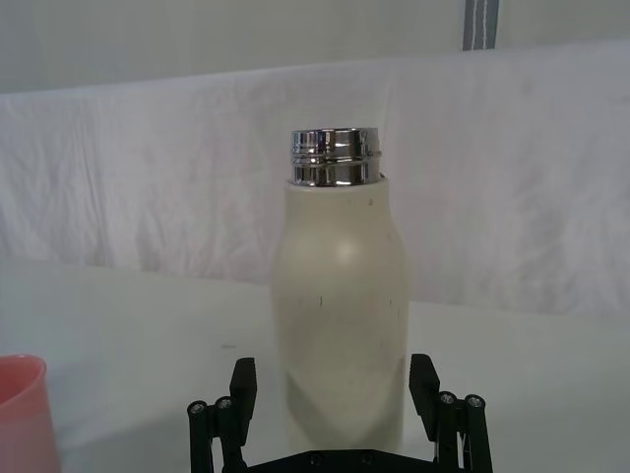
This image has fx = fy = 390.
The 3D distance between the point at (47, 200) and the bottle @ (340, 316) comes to thirty-two inches.
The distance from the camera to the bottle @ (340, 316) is seven inches.
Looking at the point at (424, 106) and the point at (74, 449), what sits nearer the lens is the point at (74, 449).
